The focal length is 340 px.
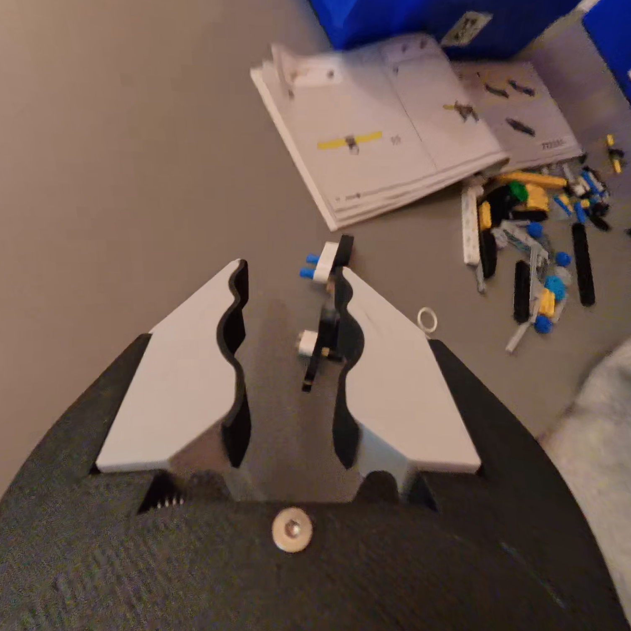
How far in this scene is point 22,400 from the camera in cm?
13.5

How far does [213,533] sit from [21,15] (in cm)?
27.0

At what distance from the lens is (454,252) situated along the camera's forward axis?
0.267 metres

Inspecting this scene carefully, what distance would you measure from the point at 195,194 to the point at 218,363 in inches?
5.50

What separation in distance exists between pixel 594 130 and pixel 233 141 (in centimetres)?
47.6

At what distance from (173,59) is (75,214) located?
4.89 inches

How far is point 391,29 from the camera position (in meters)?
0.259

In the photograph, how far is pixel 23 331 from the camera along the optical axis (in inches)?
5.50

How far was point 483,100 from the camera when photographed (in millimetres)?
331

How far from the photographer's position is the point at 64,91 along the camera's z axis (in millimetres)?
169

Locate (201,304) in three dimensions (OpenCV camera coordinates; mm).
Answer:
(-36, -4, 105)

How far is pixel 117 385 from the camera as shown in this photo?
77mm

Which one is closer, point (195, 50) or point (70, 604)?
point (70, 604)

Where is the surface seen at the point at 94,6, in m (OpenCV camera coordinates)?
(-0.133, -0.186, 0.187)

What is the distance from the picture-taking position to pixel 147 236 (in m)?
0.171

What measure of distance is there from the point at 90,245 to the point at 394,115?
0.763ft

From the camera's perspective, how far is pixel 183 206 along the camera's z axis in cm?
18.3

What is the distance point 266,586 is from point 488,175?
1.090ft

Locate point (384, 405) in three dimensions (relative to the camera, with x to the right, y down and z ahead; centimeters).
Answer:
(1.5, 2.0, 7.6)
